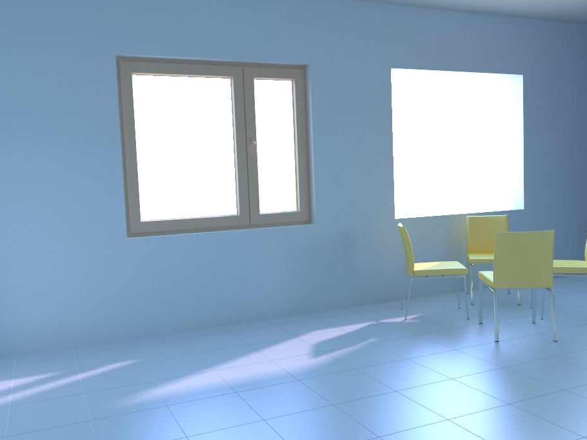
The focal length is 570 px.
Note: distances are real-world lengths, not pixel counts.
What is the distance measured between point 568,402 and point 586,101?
4.10 meters

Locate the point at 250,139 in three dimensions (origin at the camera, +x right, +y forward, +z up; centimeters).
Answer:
(-33, 434, 61)

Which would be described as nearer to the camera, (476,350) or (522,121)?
(476,350)

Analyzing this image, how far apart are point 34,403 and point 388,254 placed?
9.82 ft

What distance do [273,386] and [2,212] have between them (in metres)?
2.09

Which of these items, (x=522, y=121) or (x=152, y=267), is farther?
(x=522, y=121)

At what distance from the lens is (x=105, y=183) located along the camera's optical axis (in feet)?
12.6

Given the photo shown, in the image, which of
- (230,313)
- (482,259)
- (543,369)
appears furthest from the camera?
(482,259)

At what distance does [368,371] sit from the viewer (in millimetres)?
3111

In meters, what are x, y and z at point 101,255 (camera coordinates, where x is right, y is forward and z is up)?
(-1.32, 3.86, -0.25)

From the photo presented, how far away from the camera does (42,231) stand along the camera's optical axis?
12.1ft

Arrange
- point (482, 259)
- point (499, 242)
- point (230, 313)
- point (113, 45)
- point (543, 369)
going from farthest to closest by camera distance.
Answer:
1. point (482, 259)
2. point (230, 313)
3. point (113, 45)
4. point (499, 242)
5. point (543, 369)

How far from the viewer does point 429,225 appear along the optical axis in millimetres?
5011

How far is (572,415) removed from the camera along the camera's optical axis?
8.08 ft

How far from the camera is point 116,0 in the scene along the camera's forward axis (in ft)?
12.6

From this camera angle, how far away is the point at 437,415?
2509 millimetres

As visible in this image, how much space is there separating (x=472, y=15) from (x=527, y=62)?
2.49ft

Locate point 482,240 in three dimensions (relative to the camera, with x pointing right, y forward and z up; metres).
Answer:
(1.65, 4.98, -0.18)

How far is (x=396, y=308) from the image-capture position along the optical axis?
15.2ft

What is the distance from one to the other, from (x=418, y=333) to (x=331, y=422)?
61.1 inches

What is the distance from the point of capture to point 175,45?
4.02 meters

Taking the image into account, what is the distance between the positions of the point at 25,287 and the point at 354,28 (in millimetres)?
3144

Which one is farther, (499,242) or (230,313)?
(230,313)
